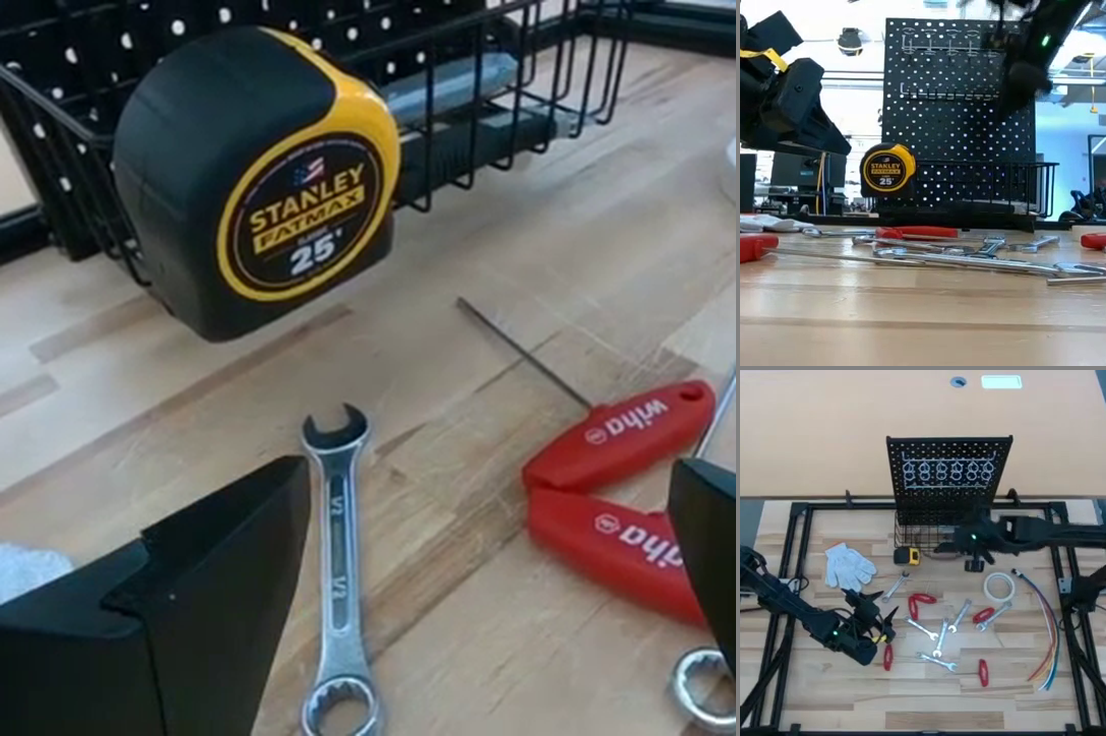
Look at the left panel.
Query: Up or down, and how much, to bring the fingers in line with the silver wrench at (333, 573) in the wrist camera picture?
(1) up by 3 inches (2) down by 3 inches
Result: 2
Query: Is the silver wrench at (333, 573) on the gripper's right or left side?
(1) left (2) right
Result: 1
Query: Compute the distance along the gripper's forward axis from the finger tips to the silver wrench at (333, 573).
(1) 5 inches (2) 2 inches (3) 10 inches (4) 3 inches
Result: 4
